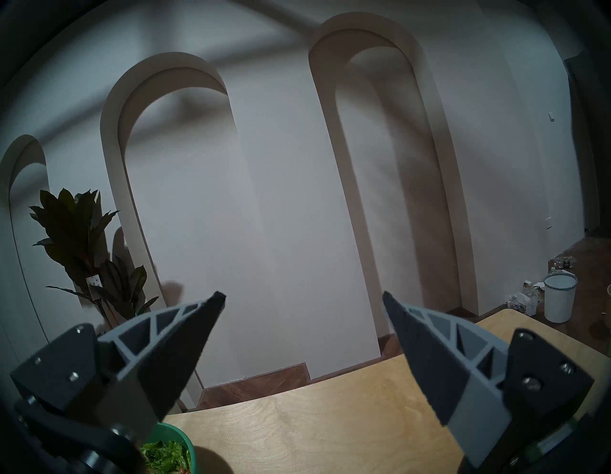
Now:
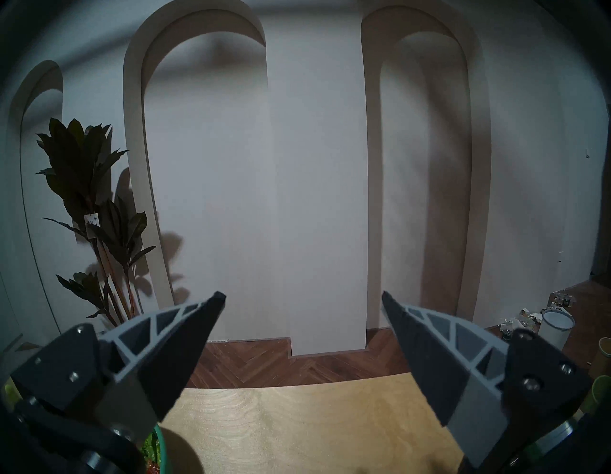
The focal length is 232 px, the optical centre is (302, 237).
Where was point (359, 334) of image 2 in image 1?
[371, 343]
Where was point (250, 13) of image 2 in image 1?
[207, 66]
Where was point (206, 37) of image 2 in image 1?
[172, 95]
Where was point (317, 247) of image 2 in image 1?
[311, 266]
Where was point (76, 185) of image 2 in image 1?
[74, 251]
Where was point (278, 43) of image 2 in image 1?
[239, 89]
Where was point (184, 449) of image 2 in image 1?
[214, 459]
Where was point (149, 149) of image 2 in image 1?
[137, 207]
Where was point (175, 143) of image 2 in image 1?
[161, 196]
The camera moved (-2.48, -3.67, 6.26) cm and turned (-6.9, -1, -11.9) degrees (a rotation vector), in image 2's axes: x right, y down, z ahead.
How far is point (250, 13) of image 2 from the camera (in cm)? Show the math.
Same point in image 1: (207, 66)
Lens distortion: too large to triangulate
Depth by eye: about 104.3 cm
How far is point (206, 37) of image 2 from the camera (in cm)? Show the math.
Same point in image 1: (172, 95)
Lens distortion: too large to triangulate
Depth by eye: about 117.3 cm
